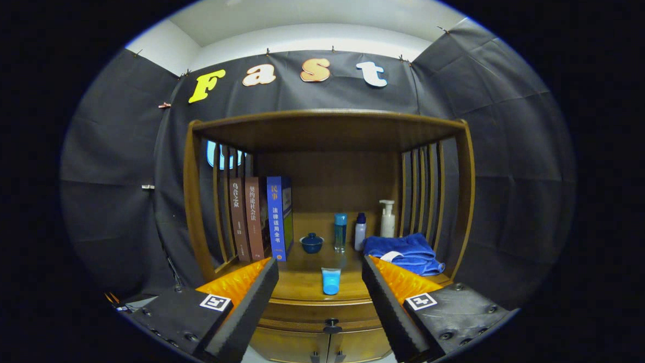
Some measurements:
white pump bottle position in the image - <388, 218>
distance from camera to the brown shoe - Not in the image
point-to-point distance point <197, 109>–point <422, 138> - 129 cm
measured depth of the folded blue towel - 36 cm
